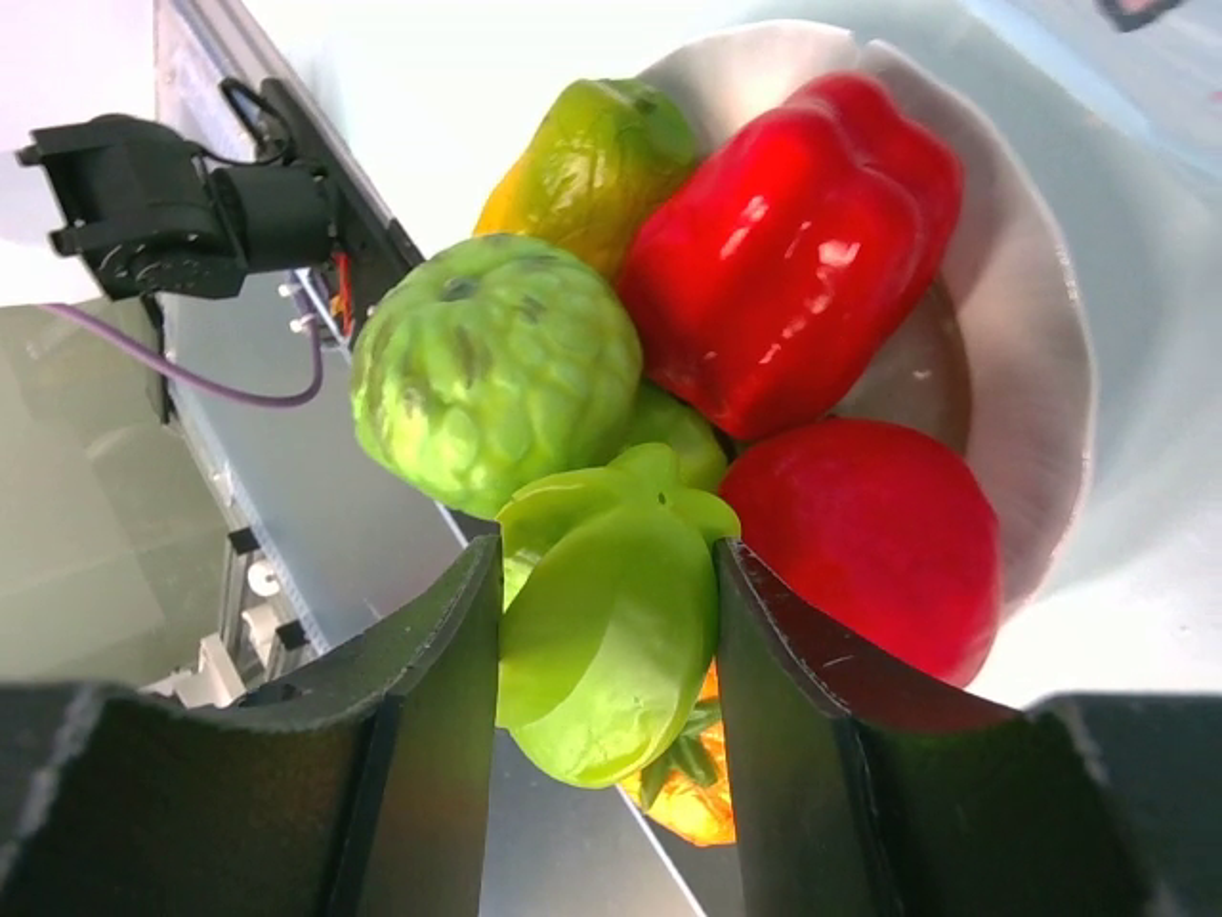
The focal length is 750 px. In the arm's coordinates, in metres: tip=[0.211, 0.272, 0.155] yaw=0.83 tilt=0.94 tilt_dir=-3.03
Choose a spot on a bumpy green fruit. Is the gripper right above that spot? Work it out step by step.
Bumpy green fruit: pixel (499, 362)
Spot straight below the gripper: (613, 548)
Error right in the image ≈ -0.038 m
Error up in the image ≈ 0.031 m
Image right, in the arm's axes = (cos(yaw), sin(yaw)) = (cos(0.83), sin(0.83)) = (0.675, 0.738)
Image up, in the arm's axes = (-sin(yaw), cos(yaw)) = (-0.738, 0.675)
Move = error right × image right + error up × image up = -0.038 × (0.675, 0.738) + 0.031 × (-0.738, 0.675) = (-0.049, -0.007) m
Target = tip + move = (0.211, 0.272) + (-0.049, -0.007) = (0.162, 0.265) m
Distance to move = √((-0.049)² + (-0.007)²) = 0.049 m
Lined up (within 0.02 m)? 0.049 ≥ 0.02, so no
